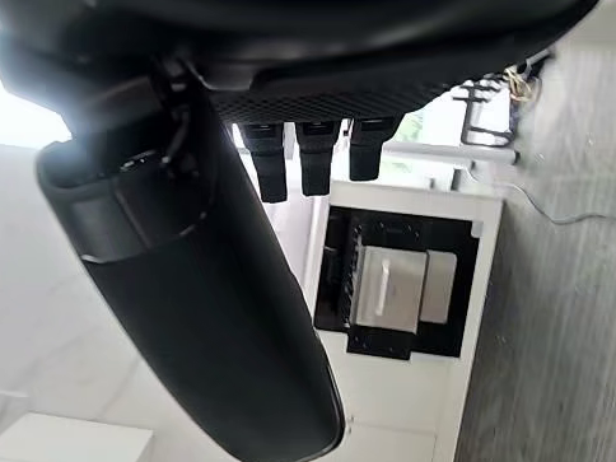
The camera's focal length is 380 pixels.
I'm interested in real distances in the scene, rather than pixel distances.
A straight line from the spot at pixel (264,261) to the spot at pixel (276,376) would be 2.4 cm long.
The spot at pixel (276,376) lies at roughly 7.5 cm from the camera.
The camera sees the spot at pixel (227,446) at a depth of 8.3 cm.
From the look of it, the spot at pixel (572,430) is 123.8 cm from the camera.
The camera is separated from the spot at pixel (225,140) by 6.4 cm.
